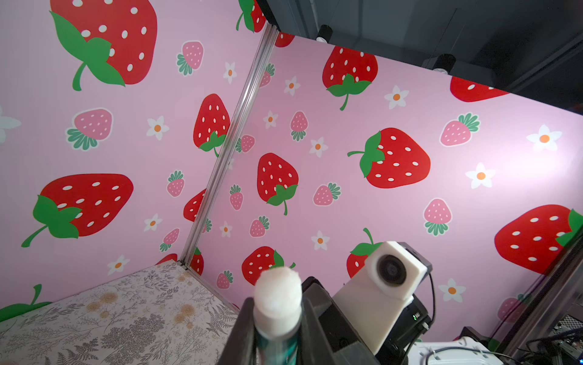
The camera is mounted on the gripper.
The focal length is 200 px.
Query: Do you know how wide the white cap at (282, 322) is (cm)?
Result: Roughly 1.6 cm.
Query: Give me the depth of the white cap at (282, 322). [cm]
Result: Roughly 6.6 cm.
